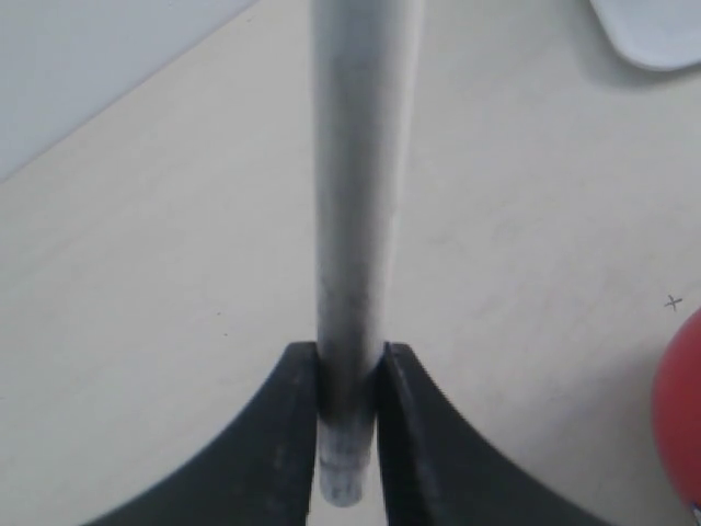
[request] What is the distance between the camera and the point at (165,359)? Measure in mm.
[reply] 375 mm
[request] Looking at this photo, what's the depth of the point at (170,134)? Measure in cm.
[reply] 44.8 cm
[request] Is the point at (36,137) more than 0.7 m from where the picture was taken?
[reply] Nope
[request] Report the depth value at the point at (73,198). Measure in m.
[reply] 0.453 m
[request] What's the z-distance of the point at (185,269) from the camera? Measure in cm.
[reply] 39.7 cm
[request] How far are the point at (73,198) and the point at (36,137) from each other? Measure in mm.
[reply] 66 mm
